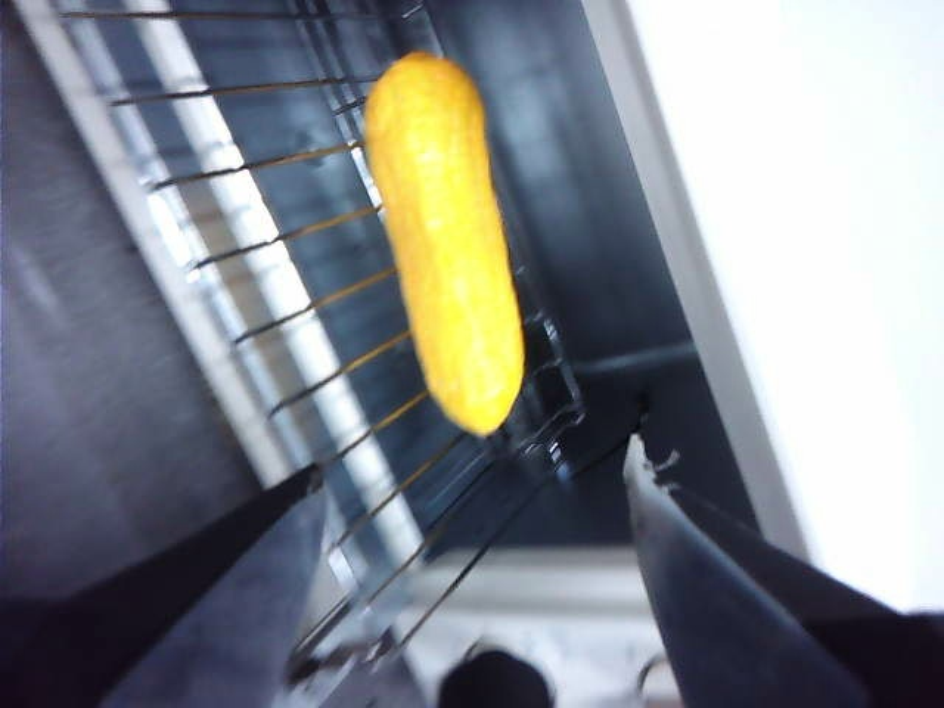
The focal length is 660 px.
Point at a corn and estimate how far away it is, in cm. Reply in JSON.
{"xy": [441, 236], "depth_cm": 22.2}
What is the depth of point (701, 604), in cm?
8.0
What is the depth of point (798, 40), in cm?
20.4
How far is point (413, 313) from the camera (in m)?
0.233
